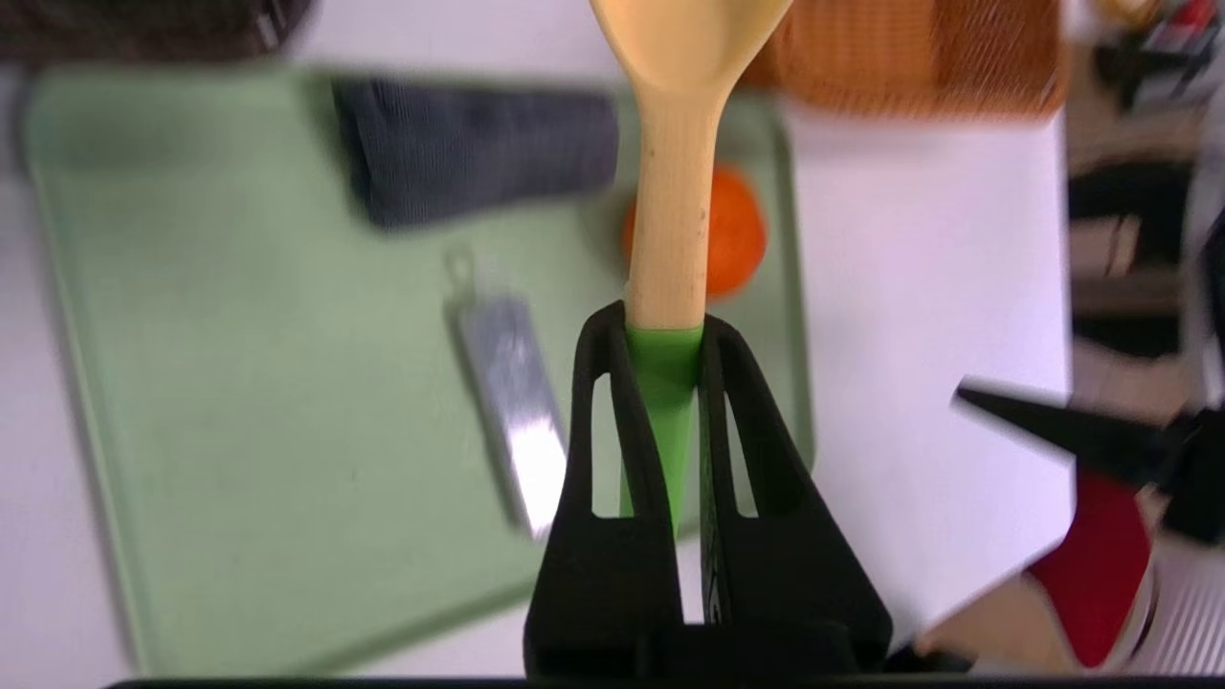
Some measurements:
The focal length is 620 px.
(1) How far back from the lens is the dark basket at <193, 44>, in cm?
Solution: 17.0cm
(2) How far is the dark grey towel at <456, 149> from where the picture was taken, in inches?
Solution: 9.9in
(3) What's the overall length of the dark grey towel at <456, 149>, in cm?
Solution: 12.0cm
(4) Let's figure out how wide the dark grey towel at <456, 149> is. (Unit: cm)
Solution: 4.9cm
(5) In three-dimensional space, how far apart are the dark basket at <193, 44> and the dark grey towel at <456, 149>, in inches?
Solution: 3.8in
